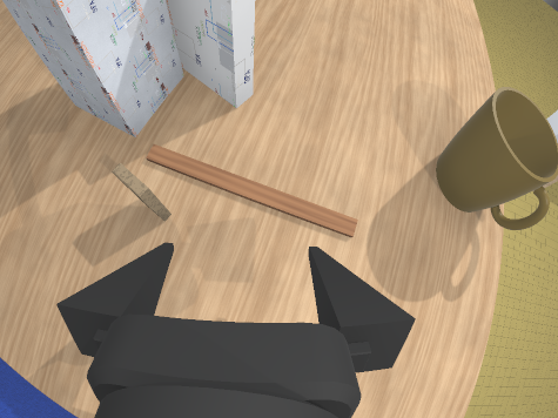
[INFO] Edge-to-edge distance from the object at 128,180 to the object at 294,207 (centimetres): 2.7
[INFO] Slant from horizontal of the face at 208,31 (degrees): 90
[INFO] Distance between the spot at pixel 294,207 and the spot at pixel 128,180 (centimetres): 12.7
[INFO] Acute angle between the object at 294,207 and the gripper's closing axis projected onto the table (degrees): 20
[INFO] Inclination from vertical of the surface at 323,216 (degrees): 90
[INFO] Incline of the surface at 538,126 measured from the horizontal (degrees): 90
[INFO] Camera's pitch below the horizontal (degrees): 73
